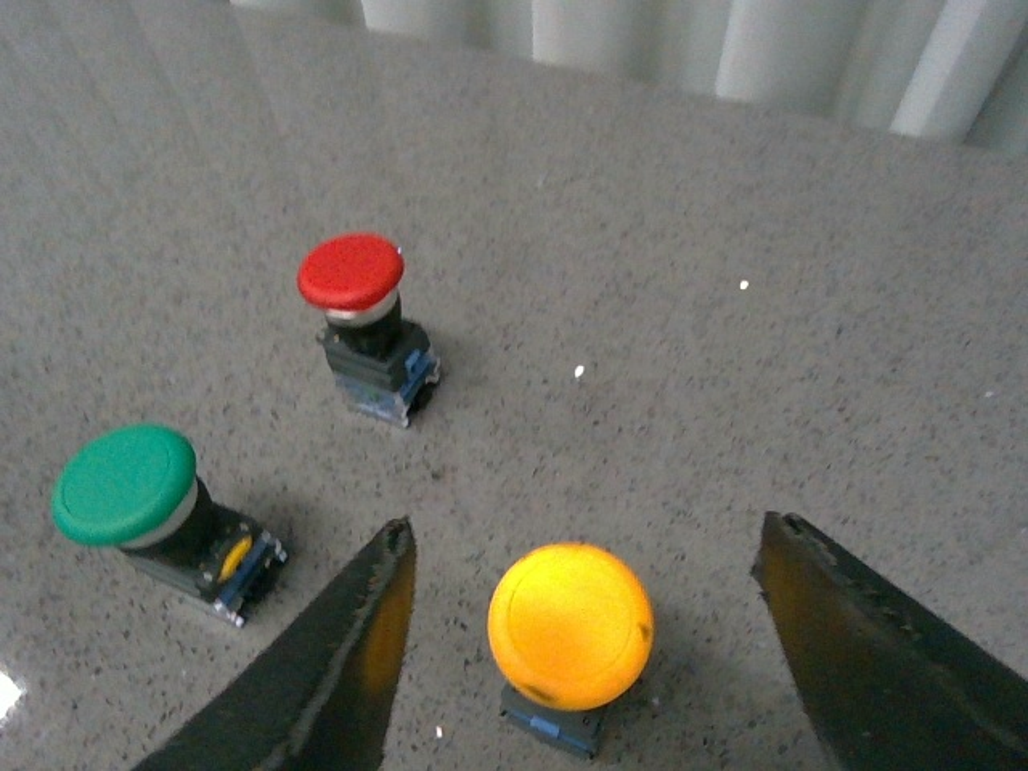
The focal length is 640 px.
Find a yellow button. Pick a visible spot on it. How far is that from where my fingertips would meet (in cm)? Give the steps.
Where the fingertips would meet: pixel (564, 536), depth: about 10.0 cm
Yellow button: pixel (571, 627), depth: about 14.6 cm
Ahead = object depth - fingertip depth = 14.6 - 10.0 = 4.6 cm
Right of the fingertips: about 0.5 cm
Down from the fingertips: about 3.1 cm
Total distance = sqrt(ahead^2 + right^2 + down^2) = sqrt(4.6^2 + 0.5^2 + 3.1^2) = 5.6 cm
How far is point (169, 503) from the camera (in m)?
0.175
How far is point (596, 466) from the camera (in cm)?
26.0
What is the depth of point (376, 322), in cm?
23.2
